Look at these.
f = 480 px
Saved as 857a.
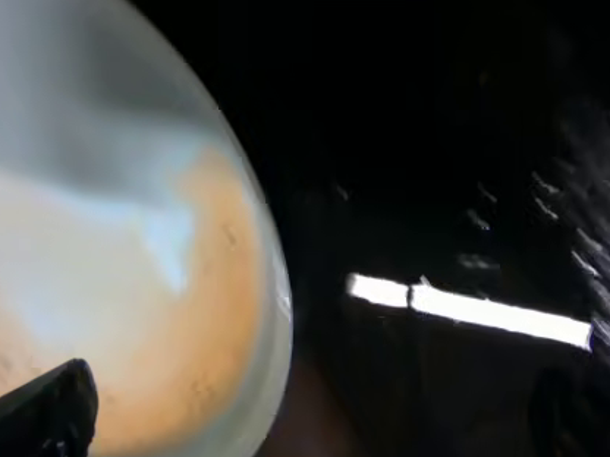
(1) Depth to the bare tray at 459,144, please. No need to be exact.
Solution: Roughly 0.12 meters.
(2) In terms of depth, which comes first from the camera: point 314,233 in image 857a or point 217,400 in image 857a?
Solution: Point 314,233 in image 857a.
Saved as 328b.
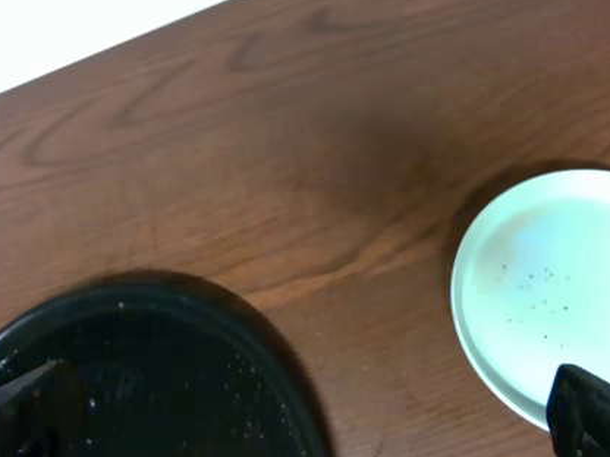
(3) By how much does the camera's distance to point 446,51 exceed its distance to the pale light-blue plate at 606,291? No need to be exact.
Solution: Roughly 0.11 meters.
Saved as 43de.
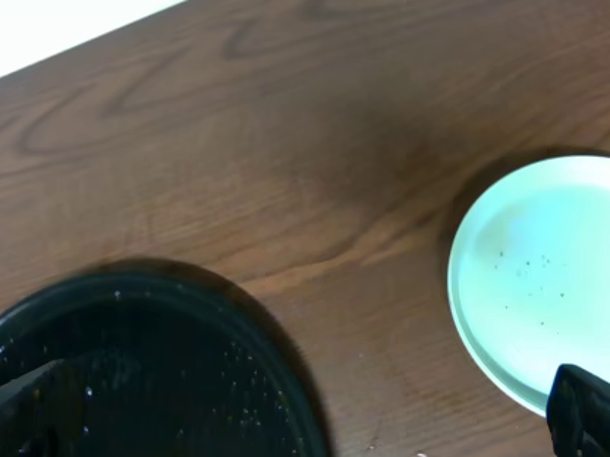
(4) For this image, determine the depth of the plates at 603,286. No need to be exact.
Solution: Roughly 0.33 meters.
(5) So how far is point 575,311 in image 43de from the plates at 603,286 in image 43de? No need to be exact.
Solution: Roughly 0.03 meters.
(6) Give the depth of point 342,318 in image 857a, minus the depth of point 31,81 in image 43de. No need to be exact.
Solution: -0.39 meters.
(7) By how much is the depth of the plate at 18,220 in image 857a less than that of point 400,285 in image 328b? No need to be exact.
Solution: 0.23 meters.
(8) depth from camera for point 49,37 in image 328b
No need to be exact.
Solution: Roughly 0.50 meters.
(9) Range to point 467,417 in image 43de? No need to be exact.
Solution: Roughly 0.33 meters.
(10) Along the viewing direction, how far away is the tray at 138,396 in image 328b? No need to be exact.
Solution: Roughly 0.38 meters.
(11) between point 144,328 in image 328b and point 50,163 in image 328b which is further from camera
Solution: Point 50,163 in image 328b.
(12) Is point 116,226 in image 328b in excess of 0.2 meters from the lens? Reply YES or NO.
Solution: YES.
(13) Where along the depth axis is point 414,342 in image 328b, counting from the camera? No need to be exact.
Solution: Roughly 0.36 meters.
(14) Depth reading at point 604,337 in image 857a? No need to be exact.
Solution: Roughly 0.13 meters.
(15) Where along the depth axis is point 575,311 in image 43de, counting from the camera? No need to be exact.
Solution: Roughly 0.33 meters.
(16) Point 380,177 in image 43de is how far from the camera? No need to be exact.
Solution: Roughly 0.41 meters.
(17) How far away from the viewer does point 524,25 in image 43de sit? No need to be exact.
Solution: Roughly 0.43 meters.
